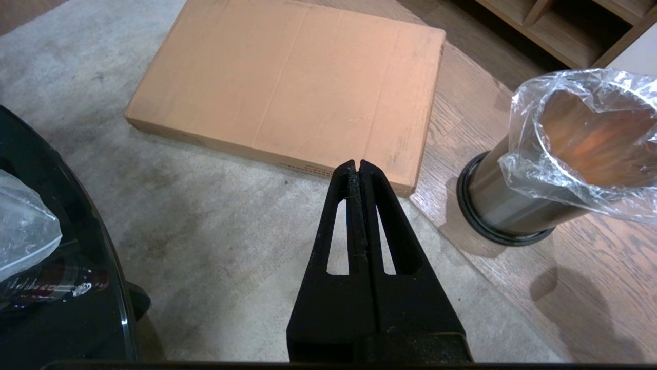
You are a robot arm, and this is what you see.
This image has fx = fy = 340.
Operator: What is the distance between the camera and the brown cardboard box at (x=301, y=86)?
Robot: Relative to the camera, the brown cardboard box at (x=301, y=86) sits at a depth of 81.2 centimeters.
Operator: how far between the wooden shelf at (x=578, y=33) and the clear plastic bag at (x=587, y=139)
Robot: The wooden shelf at (x=578, y=33) and the clear plastic bag at (x=587, y=139) sit about 35.3 centimeters from each other.
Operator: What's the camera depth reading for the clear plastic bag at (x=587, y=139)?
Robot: The depth of the clear plastic bag at (x=587, y=139) is 59.0 centimeters.
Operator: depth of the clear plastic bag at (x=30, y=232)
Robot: The clear plastic bag at (x=30, y=232) has a depth from the camera of 31.0 centimeters.
